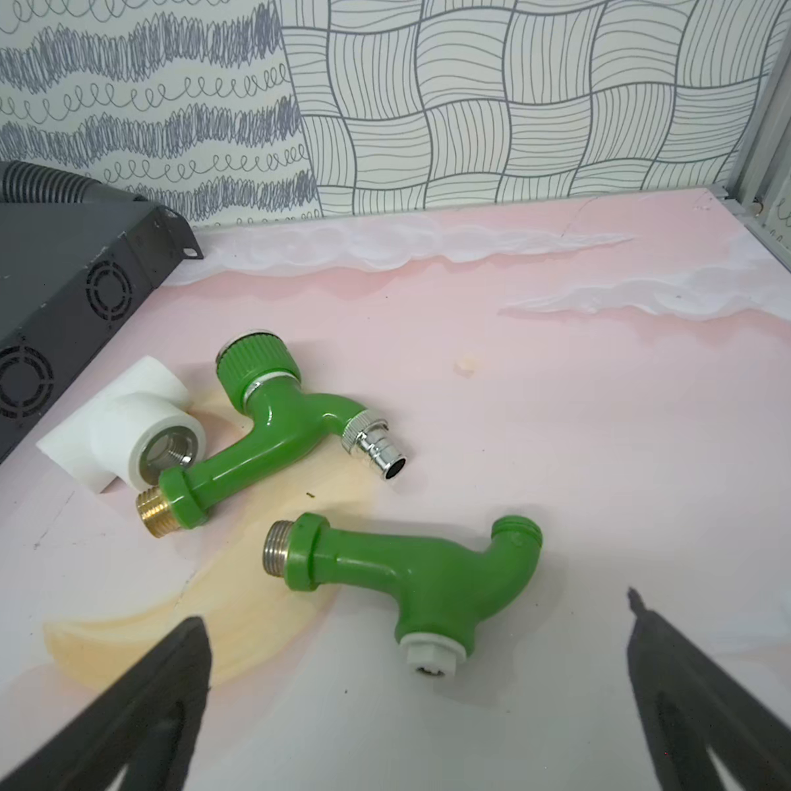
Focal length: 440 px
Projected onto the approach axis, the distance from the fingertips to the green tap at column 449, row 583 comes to 0.049 metres.
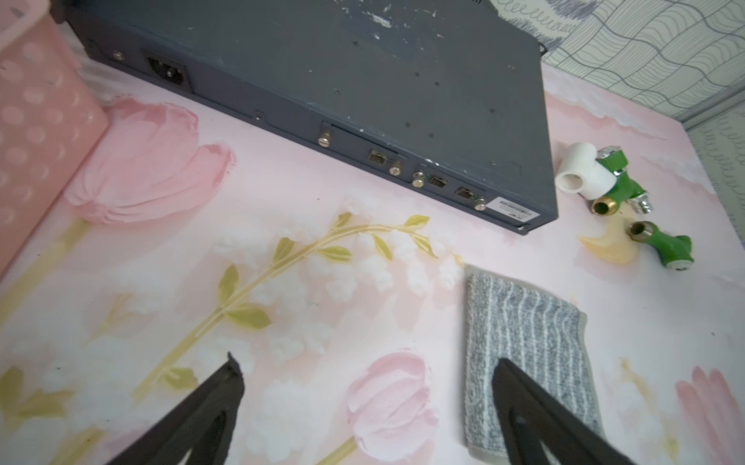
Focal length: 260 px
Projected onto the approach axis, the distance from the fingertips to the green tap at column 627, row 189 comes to 0.257 metres.
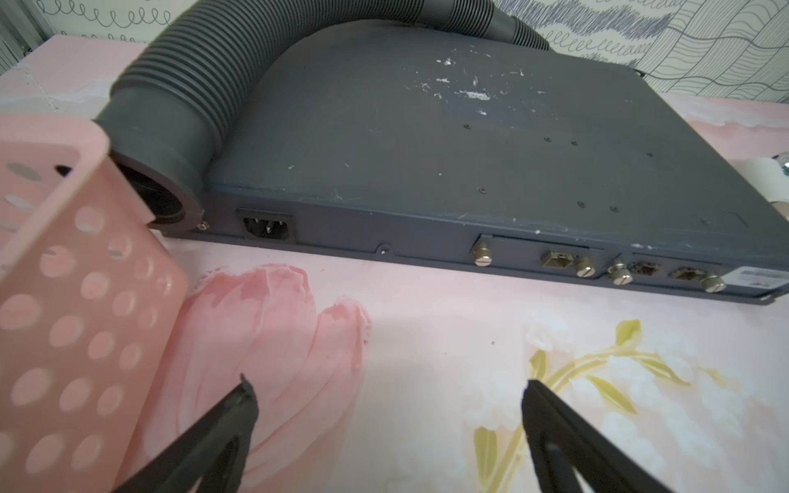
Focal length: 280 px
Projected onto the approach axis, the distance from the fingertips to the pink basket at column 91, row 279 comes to 0.011 metres.
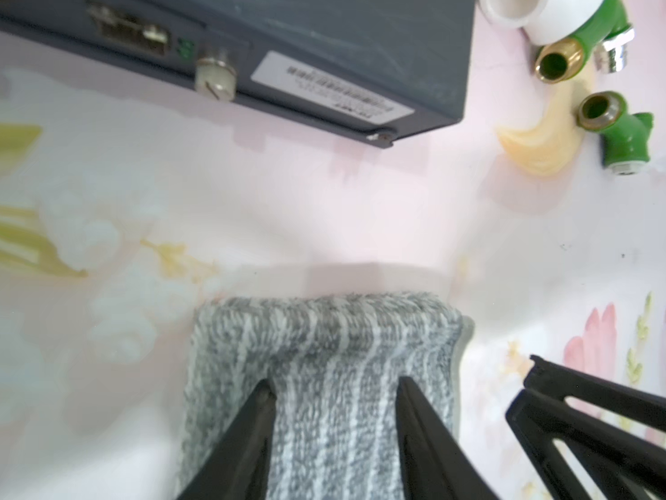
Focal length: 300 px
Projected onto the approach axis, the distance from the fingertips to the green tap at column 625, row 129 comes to 0.165 metres.
